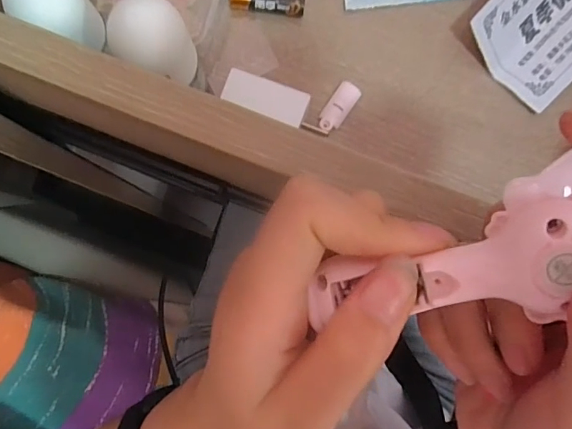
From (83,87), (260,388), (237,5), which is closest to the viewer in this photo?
(260,388)

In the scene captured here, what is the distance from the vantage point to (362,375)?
109mm

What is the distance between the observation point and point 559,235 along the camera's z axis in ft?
0.327

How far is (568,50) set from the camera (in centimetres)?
26.4

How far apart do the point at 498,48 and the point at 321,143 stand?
0.508ft

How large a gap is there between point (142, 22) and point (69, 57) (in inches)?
1.40

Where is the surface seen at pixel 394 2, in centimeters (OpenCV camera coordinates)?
(6.2, -12.0, 26.9)

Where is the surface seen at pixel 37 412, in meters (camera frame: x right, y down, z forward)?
(-0.268, 0.214, 0.429)

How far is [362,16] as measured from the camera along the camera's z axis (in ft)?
0.883

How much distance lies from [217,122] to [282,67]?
112 millimetres

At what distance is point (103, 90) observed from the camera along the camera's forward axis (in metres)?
0.167

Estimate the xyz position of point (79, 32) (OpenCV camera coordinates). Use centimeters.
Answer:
(-9.5, -8.2, 20.3)

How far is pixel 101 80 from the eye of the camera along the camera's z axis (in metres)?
0.168

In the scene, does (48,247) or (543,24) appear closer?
(543,24)

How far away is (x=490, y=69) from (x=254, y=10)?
0.455ft

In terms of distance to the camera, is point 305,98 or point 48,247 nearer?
point 305,98

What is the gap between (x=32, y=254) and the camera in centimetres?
62.8

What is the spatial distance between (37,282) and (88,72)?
19.12 inches

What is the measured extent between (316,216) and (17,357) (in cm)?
48.4

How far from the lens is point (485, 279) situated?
0.351ft

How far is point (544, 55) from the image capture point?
26.5 cm

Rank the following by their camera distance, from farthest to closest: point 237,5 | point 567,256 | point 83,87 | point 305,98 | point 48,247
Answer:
point 48,247 → point 237,5 → point 305,98 → point 83,87 → point 567,256

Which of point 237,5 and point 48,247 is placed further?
point 48,247
